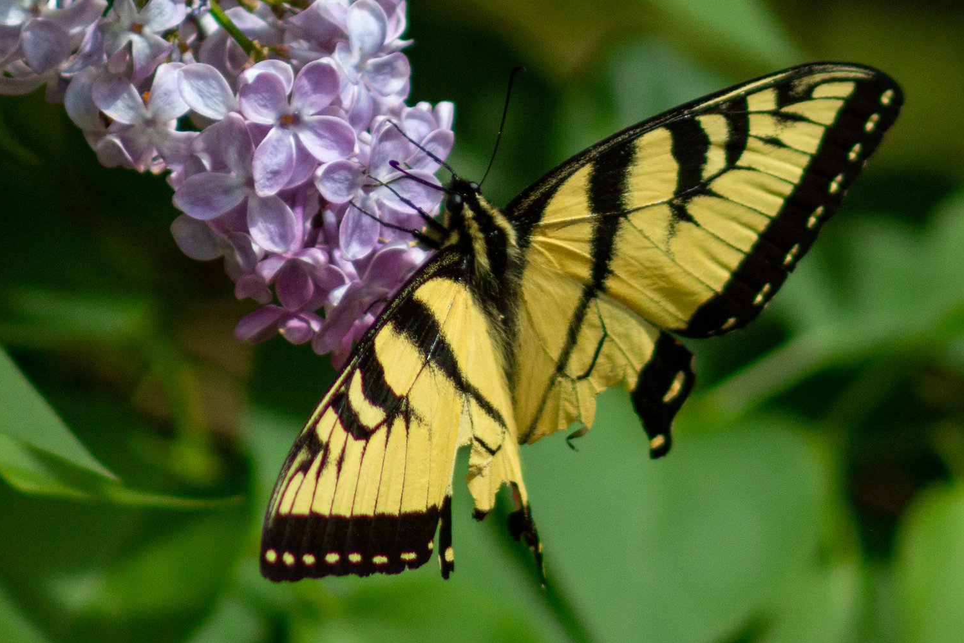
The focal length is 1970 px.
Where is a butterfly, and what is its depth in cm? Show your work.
Location: (564, 314)
Edges: (260, 556), (883, 73)
Size in pixels = sqrt((883 - 260)^2 + (556 - 73)^2) = 788 px
Actual size: about 10.0 cm
Depth = focal length * actual size / size in pixels = 1970 * 10.0 / 788 = 25.0 cm
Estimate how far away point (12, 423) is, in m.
0.219
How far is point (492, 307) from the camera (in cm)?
24.2
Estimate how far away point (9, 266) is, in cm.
30.8
